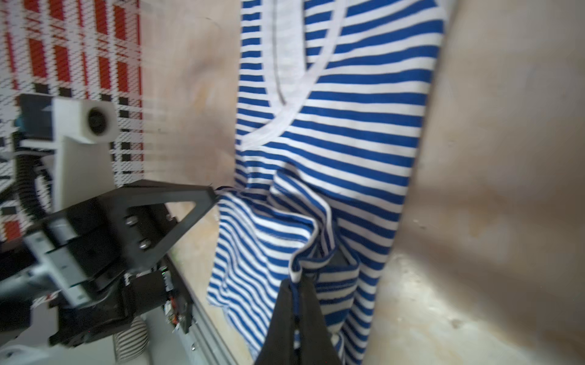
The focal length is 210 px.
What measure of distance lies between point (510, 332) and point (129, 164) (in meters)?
0.752

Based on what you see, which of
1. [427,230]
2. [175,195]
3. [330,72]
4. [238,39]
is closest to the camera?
[427,230]

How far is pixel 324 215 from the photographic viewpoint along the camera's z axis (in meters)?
0.130

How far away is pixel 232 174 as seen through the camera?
0.230 metres

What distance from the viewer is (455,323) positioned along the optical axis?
0.098 meters

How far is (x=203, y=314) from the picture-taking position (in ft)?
1.039

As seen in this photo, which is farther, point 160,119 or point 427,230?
point 160,119

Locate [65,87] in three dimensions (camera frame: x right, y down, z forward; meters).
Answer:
(-0.523, -0.193, 0.464)

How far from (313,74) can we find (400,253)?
0.384 feet

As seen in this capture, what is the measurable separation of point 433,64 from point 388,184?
56 millimetres

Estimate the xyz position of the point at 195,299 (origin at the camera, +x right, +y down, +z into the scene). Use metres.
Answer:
(-0.165, 0.186, 0.337)

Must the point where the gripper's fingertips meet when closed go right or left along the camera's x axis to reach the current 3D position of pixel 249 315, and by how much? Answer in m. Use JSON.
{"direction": "left", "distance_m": 0.037}

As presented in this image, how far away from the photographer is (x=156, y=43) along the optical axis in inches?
15.85

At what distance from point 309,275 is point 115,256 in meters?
0.166

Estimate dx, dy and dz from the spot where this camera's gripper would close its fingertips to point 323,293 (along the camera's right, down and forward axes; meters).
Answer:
(0.015, 0.004, 0.009)

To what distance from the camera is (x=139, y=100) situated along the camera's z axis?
562 millimetres

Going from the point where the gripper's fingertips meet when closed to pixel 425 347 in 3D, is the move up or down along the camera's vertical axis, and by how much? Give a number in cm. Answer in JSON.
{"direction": "down", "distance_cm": 3.3}

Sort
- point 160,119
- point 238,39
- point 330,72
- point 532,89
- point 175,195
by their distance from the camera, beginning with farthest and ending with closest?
point 160,119 → point 238,39 → point 175,195 → point 330,72 → point 532,89

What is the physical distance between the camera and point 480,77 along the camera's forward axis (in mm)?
86

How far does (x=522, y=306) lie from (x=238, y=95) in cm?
22.5

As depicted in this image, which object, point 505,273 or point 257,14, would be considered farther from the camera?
point 257,14

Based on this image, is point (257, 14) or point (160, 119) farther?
point (160, 119)

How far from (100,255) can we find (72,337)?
0.838 ft

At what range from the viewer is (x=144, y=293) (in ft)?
1.177

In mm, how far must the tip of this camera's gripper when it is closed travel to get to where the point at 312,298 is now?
19

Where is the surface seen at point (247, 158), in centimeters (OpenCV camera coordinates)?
(-4.5, -1.7, 18.9)

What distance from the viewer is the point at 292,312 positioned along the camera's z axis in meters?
0.072
